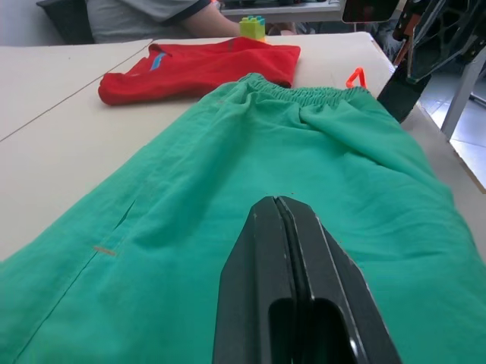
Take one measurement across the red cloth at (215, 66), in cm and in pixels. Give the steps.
True size ~ 24.1 cm
Edges: (103, 77), (297, 58)
Size in pixels = sqrt((297 - 103)**2 + (77 - 58)**2) = 195 px
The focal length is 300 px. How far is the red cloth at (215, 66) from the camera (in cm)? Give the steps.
Distance from the camera = focal length * true size / size in pixels = 300 * 24.1 / 195 = 37.1 cm
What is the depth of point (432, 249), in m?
0.101
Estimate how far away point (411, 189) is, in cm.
13.0
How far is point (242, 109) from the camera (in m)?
0.215
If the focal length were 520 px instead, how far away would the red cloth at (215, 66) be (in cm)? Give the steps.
Distance from the camera = focal length * true size / size in pixels = 520 * 24.1 / 195 = 64.3 cm
